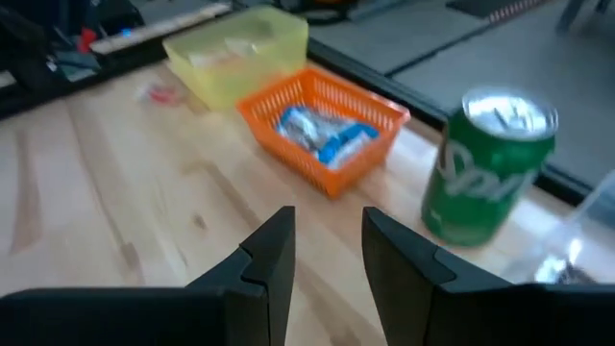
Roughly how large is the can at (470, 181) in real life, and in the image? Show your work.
True span ~ 12.5 cm
Edge pixels: (435, 236), (526, 96)
Span in the image = sqrt((526 - 435)**2 + (236 - 96)**2) = 167 px
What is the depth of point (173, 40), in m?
0.45
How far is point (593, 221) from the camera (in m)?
0.27
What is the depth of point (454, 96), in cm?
177.7
